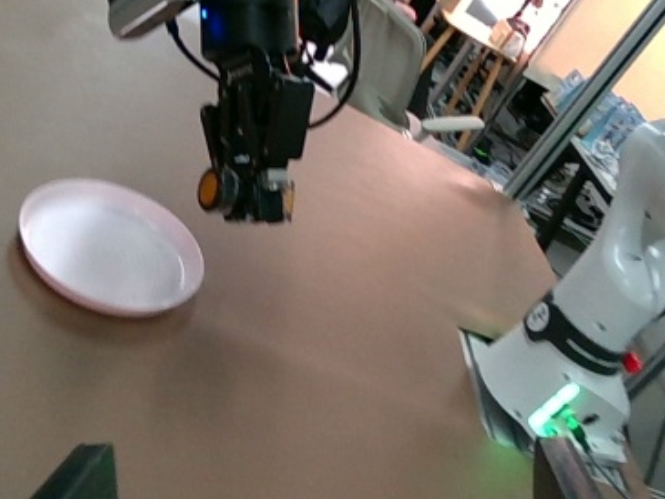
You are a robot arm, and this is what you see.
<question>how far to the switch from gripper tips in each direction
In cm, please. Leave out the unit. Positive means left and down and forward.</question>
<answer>+12.3, -2.6, +41.1</answer>
